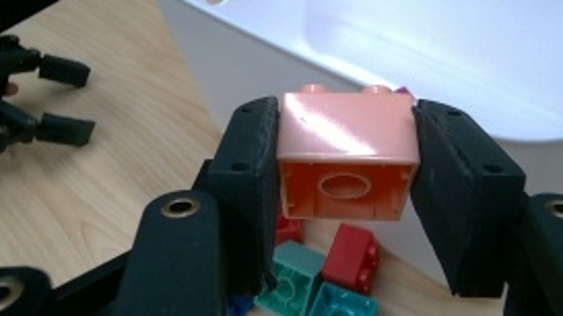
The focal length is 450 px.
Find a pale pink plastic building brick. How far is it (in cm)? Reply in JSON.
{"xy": [349, 158], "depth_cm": 9.8}
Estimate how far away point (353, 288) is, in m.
0.237
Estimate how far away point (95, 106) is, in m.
0.406
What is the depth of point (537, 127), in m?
0.314
